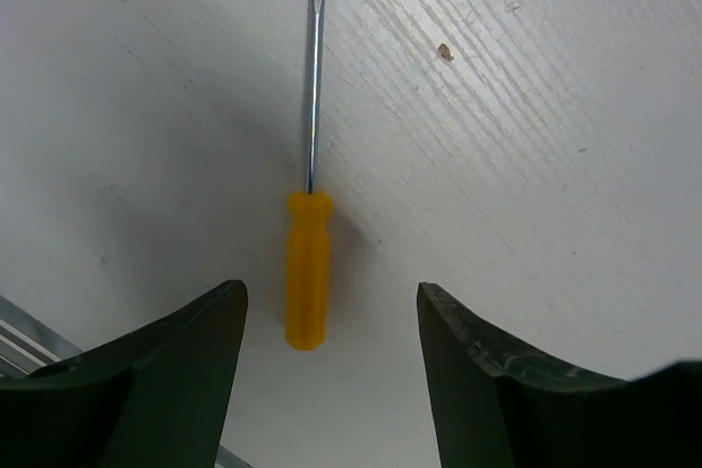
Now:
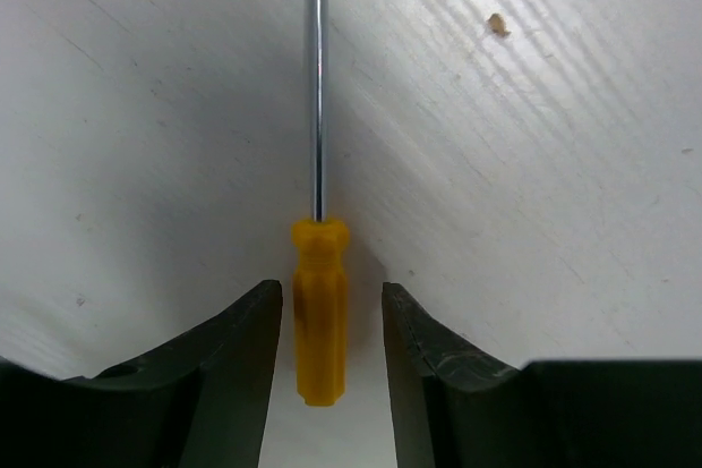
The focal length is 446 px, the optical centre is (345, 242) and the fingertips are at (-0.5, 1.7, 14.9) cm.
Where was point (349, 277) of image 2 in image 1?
[332, 241]
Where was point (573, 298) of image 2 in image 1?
[506, 266]
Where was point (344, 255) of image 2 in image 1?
[328, 222]
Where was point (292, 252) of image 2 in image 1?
[286, 218]
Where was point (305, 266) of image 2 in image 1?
[297, 229]
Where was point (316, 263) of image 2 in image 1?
[307, 226]
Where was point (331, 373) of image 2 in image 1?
[314, 321]
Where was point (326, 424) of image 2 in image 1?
[306, 372]
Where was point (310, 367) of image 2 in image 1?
[297, 316]
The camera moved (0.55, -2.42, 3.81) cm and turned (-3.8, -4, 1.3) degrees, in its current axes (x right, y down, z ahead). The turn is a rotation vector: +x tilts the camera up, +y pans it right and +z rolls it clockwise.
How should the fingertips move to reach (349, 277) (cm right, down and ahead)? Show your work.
Match in image 1: (332, 241)
Lens distortion: small
Without the rotation = (332, 241) rotated by (3.8, 4, -1.3) degrees = (363, 211)
Shift in y = 211 − 277 = -66 px
Pixels from centre = 211 − 242 = -31 px
Depth = (focal length × move down − pixels from centre × move ahead) ÷ shift = (446 × (-2.42) − (-31) × 3.81) ÷ (-66) = (-1079.32 − (-118.11)) ÷ (-66) = -961.21 ÷ (-66) = 14.6 cm
Right of the camera = (x − centre x) × depth ÷ focal length = (349 − 345) × 14.6 ÷ 446 = 0.1 cm
Down from the camera = (y − centre y) × depth ÷ focal length = (277 − 242) × 14.6 ÷ 446 = 1.1 cm
Offset = (right, down, depth) − fingertips = (0.1, 1.1, 14.6) − (-0.5, 1.7, 14.9) = (0.6, -0.6, -0.3) cm
Between the fingers? yes
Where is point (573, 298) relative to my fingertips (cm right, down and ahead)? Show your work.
Match in image 1: (506, 266)
Lens distortion: small
Without the rotation = (506, 266) rotated by (3.8, 4, -1.3) degrees = (542, 233)
Shift in y = 233 − 298 = -65 px
Pixels from centre = 233 − 242 = -9 px
Depth = (focal length × move down − pixels from centre × move ahead) ÷ shift = (446 × (-2.42) − (-9) × 3.81) ÷ (-65) = (-1079.32 − (-34.29)) ÷ (-65) = -1045.03 ÷ (-65) = 16.1 cm
Right of the camera = (x − centre x) × depth ÷ focal length = (573 − 345) × 16.1 ÷ 446 = 8.2 cm
Down from the camera = (y − centre y) × depth ÷ focal length = (298 − 242) × 16.1 ÷ 446 = 2.0 cm
Offset = (right, down, depth) − fingertips = (8.2, 2.0, 16.1) − (-0.5, 1.7, 14.9) = (8.7, 0.3, 1.2) cm
Between the fingers? no
